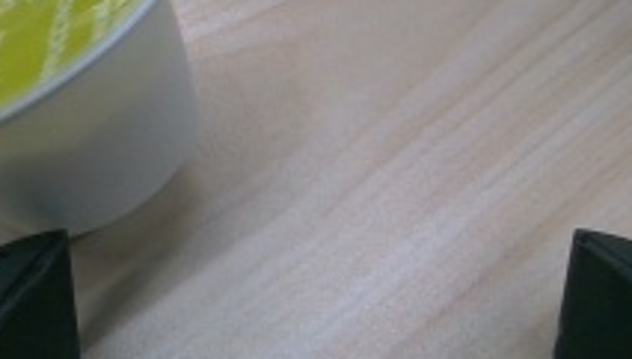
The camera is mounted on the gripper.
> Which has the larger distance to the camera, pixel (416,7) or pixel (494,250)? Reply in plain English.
Comparing pixel (416,7) with pixel (494,250), the object at greater depth is pixel (416,7).
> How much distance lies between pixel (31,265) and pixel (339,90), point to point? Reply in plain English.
distance from pixel (31,265) to pixel (339,90) is roughly 8 centimetres
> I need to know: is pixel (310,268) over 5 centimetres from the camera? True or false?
true
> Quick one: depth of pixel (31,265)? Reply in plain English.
The depth of pixel (31,265) is 8 centimetres.
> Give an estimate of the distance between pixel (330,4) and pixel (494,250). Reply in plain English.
From pixel (330,4) to pixel (494,250) it is 7 centimetres.
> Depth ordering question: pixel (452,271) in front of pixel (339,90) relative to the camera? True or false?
true
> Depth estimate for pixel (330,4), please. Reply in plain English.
Pixel (330,4) is at a depth of 15 centimetres.
